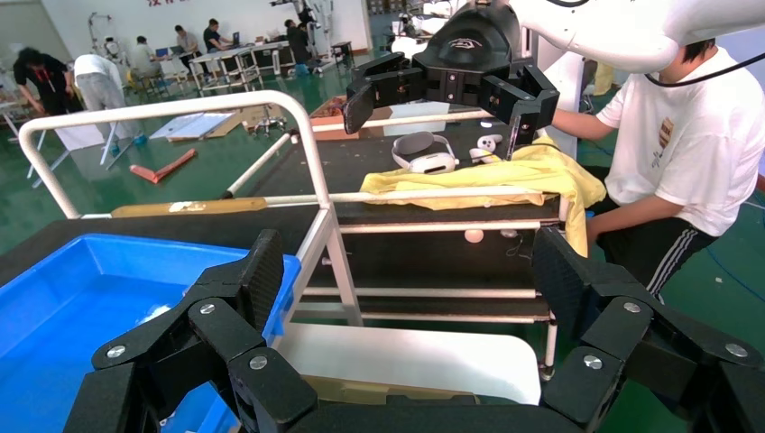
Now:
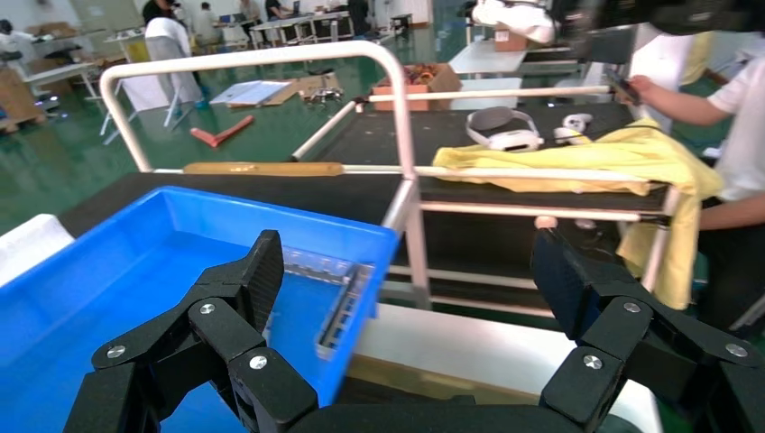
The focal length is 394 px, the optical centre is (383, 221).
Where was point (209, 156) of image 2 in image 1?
[152, 192]
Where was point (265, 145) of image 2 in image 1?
[210, 178]
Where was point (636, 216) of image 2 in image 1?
[538, 223]
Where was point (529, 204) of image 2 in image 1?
[447, 220]
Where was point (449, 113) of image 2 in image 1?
[380, 139]
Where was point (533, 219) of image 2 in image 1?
[461, 233]
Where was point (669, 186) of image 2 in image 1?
[560, 195]
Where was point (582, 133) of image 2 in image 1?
[492, 152]
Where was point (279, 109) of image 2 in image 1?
[223, 140]
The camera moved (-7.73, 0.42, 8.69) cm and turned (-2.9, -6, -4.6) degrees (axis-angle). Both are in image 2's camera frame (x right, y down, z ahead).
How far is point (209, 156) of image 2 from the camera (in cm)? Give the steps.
In image 1: (152, 192)
Lens distortion: small
With the camera's turn undone = (152, 192) rotated by (2.9, 6, 4.6) degrees = (207, 158)
Shift in x = 207 - 209 = -2 px, too small to triangulate
Estimated depth ≈ 372.4 cm
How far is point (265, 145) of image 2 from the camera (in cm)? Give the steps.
In image 1: (210, 178)
Lens distortion: small
With the camera's turn undone = (210, 178) rotated by (2.9, 6, 4.6) degrees = (261, 148)
Shift in x = 261 - 265 = -4 px, too small to triangulate
Estimated depth ≈ 384.8 cm
